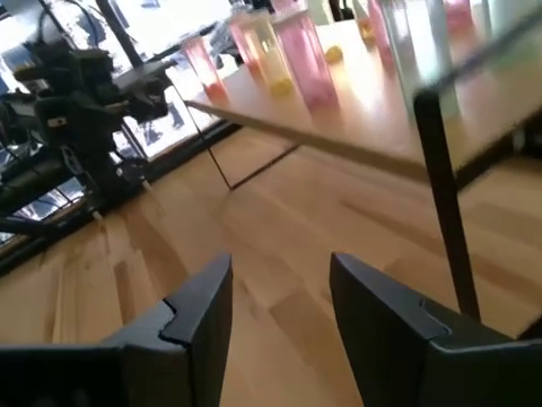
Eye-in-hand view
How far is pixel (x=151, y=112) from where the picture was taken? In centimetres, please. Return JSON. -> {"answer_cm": 55.9}
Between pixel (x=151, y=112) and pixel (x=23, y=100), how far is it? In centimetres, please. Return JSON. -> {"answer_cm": 22.2}
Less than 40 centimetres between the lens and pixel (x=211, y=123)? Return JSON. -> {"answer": false}
